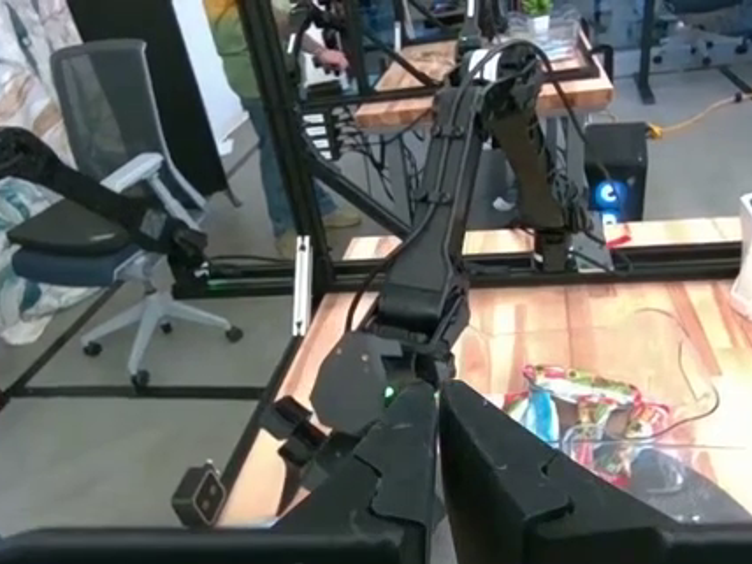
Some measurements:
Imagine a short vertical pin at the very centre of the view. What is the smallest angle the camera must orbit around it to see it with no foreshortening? Around 32 deg.
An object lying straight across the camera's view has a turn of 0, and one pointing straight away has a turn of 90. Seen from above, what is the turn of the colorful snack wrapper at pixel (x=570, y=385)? Around 11 deg.
